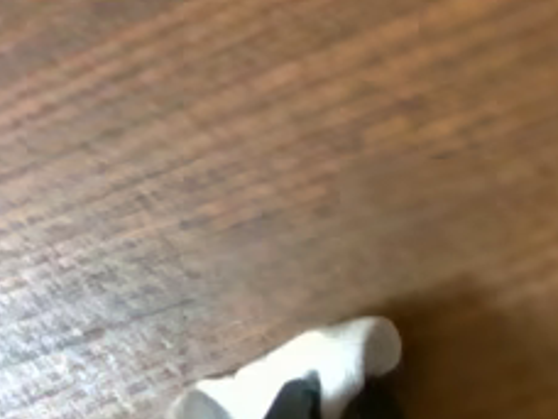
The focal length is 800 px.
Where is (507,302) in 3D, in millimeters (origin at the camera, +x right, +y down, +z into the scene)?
(27, 11, 94)

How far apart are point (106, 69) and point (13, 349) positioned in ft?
0.140

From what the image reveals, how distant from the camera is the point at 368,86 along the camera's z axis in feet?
0.325

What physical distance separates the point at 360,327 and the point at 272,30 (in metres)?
0.040

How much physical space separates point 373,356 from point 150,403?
34 mm

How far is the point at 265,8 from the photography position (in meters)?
0.104

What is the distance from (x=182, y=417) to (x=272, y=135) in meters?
0.038

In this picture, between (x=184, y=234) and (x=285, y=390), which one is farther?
(x=184, y=234)

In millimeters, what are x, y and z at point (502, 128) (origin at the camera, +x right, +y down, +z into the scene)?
(27, -10, 93)

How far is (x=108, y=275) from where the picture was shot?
0.373 ft

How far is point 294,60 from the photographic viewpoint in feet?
0.337

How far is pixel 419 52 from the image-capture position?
9.7 cm

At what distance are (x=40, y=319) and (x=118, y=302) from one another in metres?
0.013

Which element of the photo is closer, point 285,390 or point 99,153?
point 285,390

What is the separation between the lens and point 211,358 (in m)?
0.108

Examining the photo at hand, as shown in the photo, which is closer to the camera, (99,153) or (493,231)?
(493,231)

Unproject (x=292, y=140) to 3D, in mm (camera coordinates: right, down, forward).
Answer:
(2, -9, 103)

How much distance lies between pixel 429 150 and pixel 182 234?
0.036 meters

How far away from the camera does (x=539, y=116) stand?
9.1 centimetres

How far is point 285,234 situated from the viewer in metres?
0.104

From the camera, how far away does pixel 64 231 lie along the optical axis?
0.382 ft
